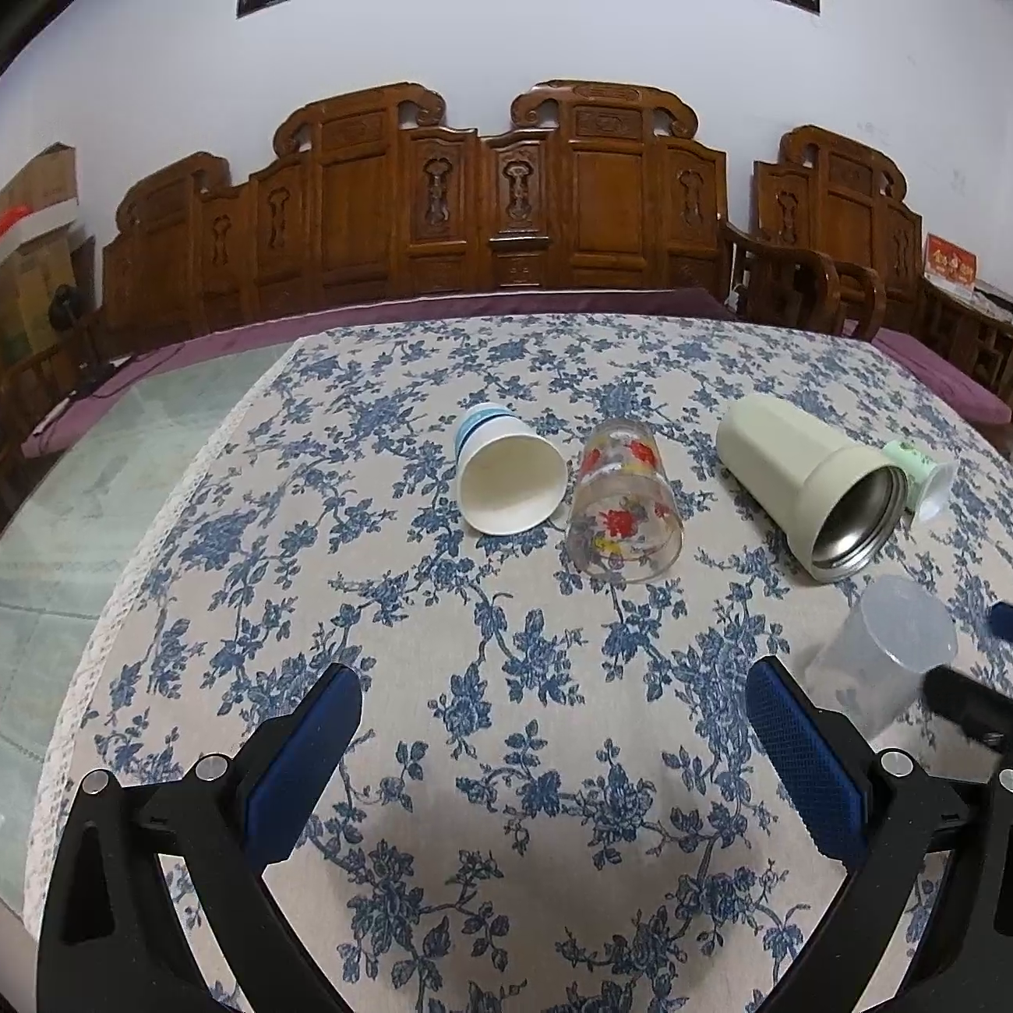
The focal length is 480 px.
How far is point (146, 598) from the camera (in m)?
0.254
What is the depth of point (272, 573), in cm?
27.9
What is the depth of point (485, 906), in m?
0.149
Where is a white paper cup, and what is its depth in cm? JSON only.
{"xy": [510, 476], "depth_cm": 29.1}
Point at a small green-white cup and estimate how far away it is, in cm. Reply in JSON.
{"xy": [930, 480], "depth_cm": 29.8}
